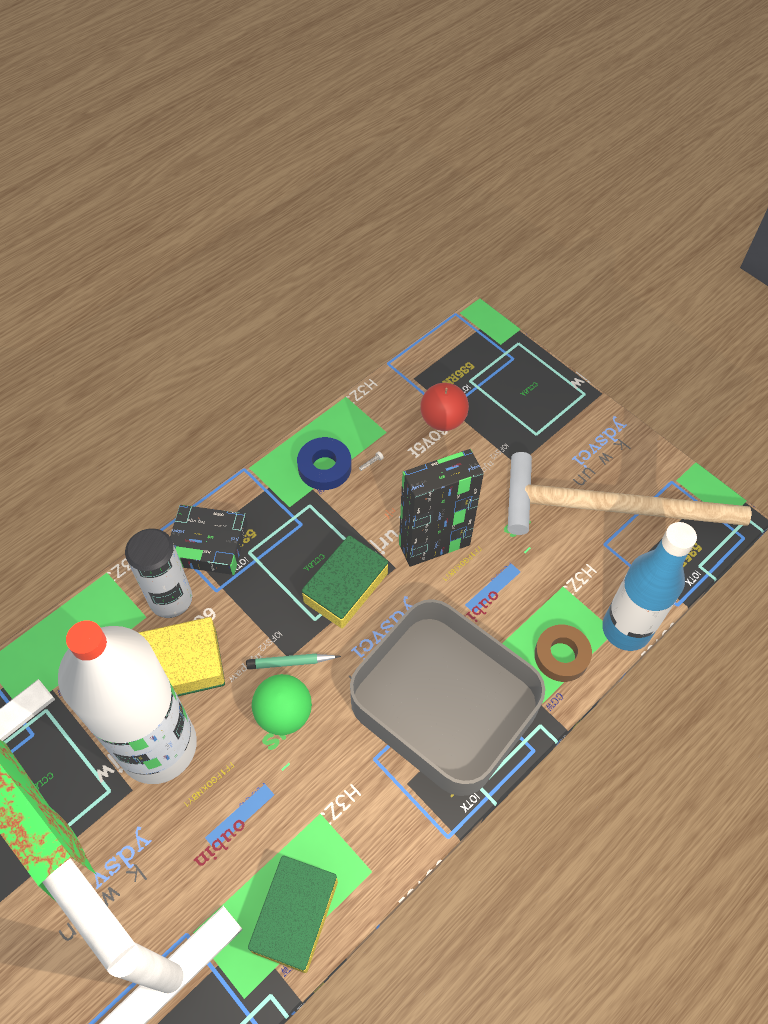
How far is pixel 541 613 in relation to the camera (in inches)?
44.98

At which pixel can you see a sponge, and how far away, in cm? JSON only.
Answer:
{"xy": [293, 914], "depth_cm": 93.3}

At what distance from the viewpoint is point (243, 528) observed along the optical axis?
3.869 ft

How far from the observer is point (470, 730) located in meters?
1.065

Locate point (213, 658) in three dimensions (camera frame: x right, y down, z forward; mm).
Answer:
(-194, 167, 1068)

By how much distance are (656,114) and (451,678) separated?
2.378 metres

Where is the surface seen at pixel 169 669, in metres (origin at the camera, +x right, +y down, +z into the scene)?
(-0.242, 0.178, 1.061)

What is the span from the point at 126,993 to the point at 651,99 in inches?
112.04

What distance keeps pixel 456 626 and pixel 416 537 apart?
11.6 centimetres

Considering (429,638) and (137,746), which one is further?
(429,638)

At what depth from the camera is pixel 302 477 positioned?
4.026 feet

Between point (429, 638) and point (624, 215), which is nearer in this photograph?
point (429, 638)

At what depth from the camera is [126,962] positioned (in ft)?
2.461

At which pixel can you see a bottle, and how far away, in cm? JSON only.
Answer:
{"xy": [126, 701], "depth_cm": 83.3}

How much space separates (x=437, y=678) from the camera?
1.096 meters

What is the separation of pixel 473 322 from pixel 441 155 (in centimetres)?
158.0

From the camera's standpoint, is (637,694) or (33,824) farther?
(637,694)

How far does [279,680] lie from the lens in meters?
1.031

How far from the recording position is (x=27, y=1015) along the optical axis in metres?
0.920
